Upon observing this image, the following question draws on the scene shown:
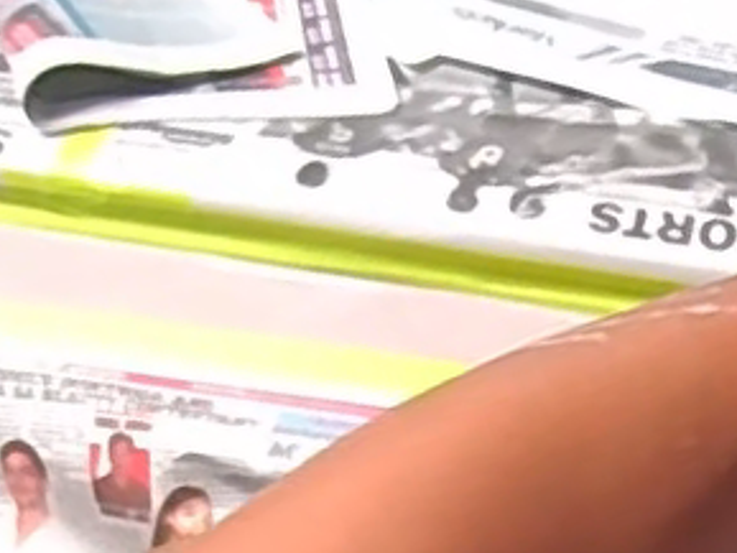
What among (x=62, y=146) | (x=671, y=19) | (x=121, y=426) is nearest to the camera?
(x=121, y=426)

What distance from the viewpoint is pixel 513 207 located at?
0.60 meters

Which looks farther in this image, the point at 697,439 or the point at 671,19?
the point at 671,19

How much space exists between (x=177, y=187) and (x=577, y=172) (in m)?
0.17

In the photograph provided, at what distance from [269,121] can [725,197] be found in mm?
203

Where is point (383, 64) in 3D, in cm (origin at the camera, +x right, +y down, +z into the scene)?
(0.7, -10.1, 70.8)

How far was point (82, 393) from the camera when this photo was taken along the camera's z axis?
0.59 meters

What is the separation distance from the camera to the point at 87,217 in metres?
0.63

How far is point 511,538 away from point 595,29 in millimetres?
501

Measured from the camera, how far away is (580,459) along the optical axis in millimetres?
274

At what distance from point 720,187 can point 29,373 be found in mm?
289

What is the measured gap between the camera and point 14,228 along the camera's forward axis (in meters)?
0.63

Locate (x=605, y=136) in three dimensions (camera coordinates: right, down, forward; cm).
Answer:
(10.1, -6.0, 63.7)

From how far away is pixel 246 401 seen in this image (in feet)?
1.88

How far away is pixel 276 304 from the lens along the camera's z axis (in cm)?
59.8

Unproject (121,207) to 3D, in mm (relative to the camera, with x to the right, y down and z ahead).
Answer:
(-106, -29, 632)

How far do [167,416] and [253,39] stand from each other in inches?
8.99

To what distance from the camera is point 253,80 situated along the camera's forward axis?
27.53 inches

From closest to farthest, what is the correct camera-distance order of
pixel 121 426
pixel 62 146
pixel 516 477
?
1. pixel 516 477
2. pixel 121 426
3. pixel 62 146

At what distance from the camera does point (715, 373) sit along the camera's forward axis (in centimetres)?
29.5

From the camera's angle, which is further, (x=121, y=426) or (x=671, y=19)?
(x=671, y=19)

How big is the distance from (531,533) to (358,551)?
0.03 meters

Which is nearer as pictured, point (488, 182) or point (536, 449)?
point (536, 449)
